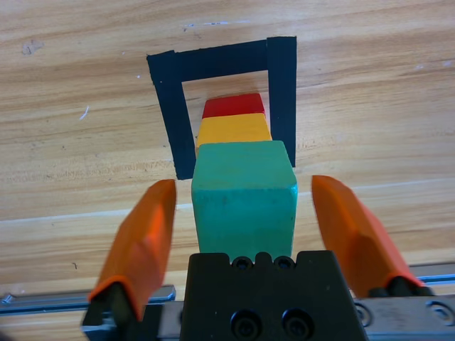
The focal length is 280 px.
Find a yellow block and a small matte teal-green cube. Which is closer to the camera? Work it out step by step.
Yellow block: at (247, 127), depth ~ 15.5 cm
Small matte teal-green cube: at (244, 186), depth ~ 10.5 cm
Compare the depths: 10.5 < 15.5
Closer: small matte teal-green cube
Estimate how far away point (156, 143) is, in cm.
22.7
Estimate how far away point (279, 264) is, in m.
0.077
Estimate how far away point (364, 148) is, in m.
0.229
